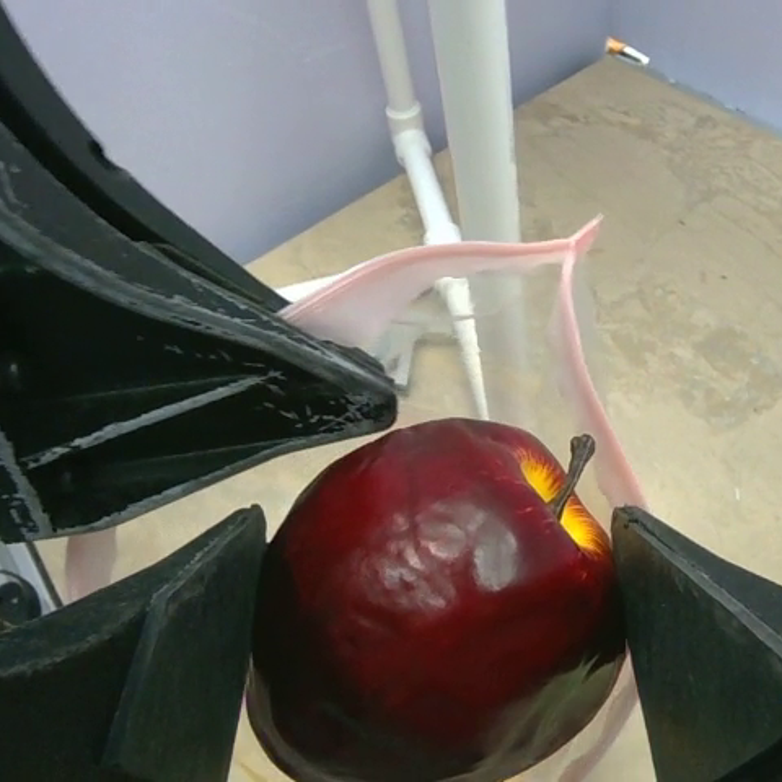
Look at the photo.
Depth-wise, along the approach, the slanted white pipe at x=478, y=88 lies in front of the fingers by 15.6cm.
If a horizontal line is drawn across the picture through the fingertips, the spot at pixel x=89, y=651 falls below it.
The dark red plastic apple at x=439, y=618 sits 3.8cm from the gripper's fingertips.
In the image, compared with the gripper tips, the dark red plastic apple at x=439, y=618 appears lower.
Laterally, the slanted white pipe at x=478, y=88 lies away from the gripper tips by 1.2cm right.
